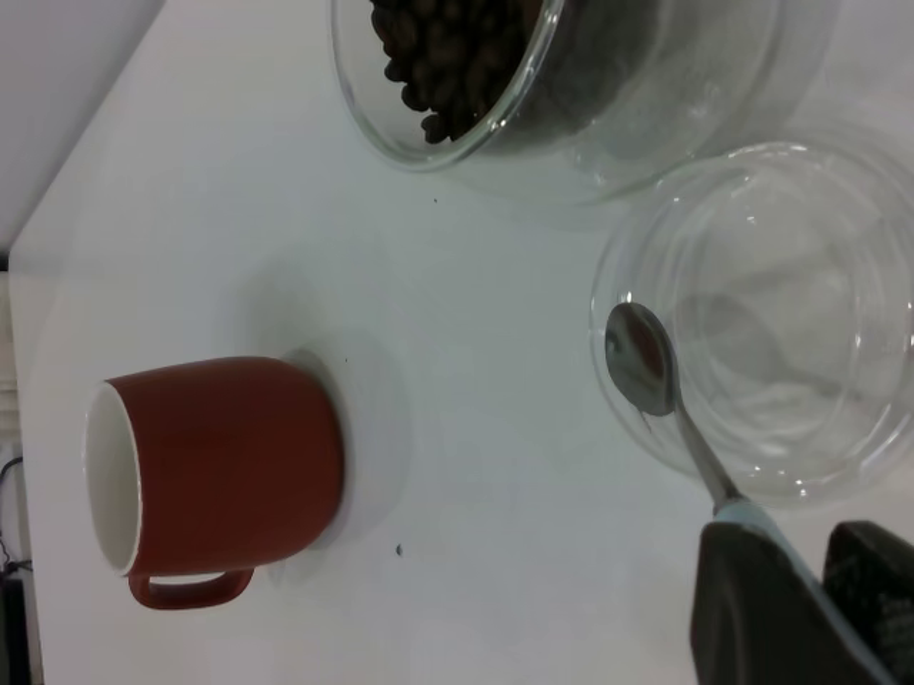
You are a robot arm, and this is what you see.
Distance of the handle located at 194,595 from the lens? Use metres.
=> I'd estimate 0.406 metres.
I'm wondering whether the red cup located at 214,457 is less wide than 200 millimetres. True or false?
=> true
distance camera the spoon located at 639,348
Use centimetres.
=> Around 20.4 centimetres.
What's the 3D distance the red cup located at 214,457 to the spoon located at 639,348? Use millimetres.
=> The distance is about 194 millimetres.
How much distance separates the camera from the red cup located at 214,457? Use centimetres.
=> Its depth is about 33.7 centimetres.
